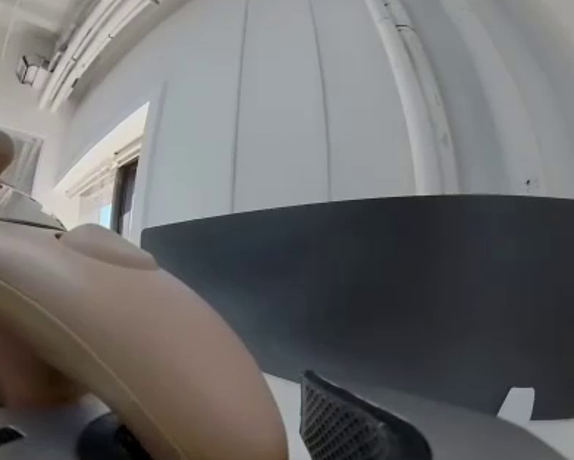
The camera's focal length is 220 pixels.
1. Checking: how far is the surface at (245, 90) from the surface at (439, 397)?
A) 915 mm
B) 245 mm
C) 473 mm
A)
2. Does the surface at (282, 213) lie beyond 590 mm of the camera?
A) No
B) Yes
A)
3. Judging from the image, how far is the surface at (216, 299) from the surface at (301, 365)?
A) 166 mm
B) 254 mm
A)
